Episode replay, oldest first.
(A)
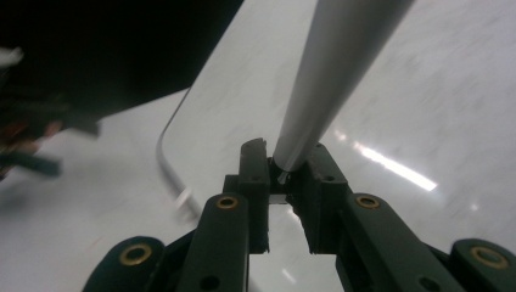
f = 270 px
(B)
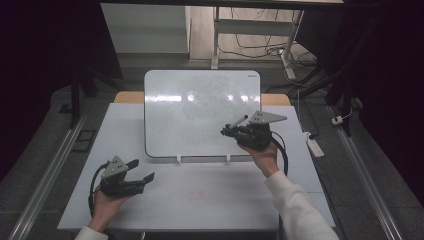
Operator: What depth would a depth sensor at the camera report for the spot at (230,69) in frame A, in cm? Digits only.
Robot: 31.1
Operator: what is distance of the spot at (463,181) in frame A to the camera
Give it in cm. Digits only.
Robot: 14.4
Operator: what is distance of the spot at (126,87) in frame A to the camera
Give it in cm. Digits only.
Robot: 54.9
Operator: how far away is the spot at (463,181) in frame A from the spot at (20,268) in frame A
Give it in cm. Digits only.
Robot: 39.4
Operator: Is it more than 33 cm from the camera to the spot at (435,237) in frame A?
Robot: no
